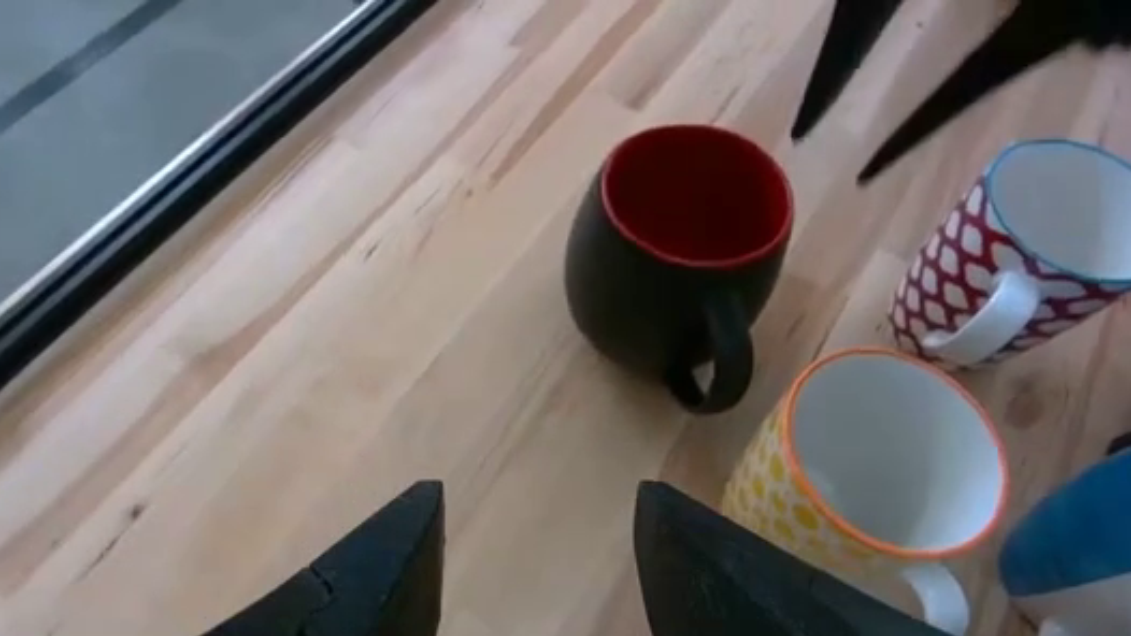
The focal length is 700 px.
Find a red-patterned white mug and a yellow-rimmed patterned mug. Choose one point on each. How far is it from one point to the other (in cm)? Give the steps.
Red-patterned white mug: at (1071, 226), depth ~ 33.5 cm
Yellow-rimmed patterned mug: at (865, 486), depth ~ 33.2 cm
Offset across the image ~ 16.3 cm
Depth offset = 33.5 - 33.2 = 0.3 cm
Straight-line distance = sqrt(offset across the image**2 + depth offset**2) = sqrt(16.3**2 + 0.3**2) = 16.3 cm
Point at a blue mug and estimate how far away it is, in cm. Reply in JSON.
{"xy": [1086, 551], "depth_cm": 27.9}
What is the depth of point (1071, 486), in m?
0.300
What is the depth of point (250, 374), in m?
0.386
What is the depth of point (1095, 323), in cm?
41.5
